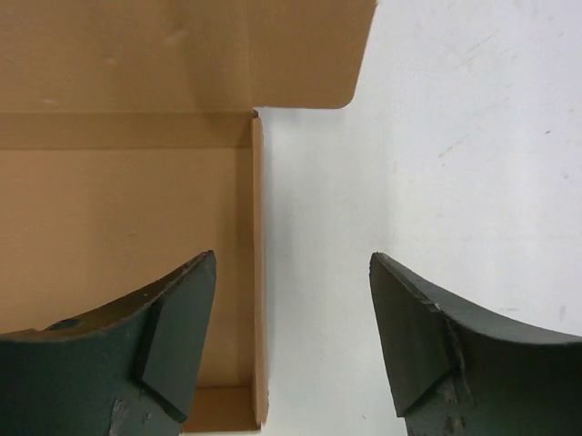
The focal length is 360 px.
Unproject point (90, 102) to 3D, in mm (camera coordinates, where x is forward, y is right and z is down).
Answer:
(216, -122, -72)

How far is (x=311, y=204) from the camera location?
279 mm

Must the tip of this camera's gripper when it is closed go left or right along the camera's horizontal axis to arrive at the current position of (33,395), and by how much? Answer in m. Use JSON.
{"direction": "left", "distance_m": 0.037}

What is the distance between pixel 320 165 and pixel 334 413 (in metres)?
0.19

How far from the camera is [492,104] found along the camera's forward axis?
0.978ft

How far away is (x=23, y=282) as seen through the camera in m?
0.26

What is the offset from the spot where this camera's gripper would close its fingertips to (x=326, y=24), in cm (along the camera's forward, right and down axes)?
(1.6, 1.7, -10.8)

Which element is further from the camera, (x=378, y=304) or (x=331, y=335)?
(x=331, y=335)

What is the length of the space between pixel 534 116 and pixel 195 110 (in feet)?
0.91

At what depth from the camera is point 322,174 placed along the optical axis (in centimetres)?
28.2

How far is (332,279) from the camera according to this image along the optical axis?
27.3 centimetres

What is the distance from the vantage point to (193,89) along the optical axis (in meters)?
0.21

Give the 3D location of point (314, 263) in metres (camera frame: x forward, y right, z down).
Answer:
(0.274, 0.017, 0.034)

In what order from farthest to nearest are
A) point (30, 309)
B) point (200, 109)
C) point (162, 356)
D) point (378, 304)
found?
point (30, 309) > point (200, 109) > point (378, 304) > point (162, 356)

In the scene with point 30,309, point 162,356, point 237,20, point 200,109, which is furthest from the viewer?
point 30,309

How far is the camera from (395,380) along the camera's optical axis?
11.6cm

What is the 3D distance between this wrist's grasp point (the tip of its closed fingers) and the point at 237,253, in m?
0.13

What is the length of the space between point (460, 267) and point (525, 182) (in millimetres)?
92

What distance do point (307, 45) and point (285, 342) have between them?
200 millimetres

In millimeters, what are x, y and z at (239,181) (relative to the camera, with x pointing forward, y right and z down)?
(278, -40, -30)

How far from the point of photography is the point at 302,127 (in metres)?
0.29

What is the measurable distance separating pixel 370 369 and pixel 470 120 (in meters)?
0.22

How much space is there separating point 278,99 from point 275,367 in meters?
0.19

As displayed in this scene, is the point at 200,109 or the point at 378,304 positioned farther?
the point at 200,109

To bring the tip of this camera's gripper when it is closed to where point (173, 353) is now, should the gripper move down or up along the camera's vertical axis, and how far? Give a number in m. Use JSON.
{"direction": "down", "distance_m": 0.021}

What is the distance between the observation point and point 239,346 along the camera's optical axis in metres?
0.26
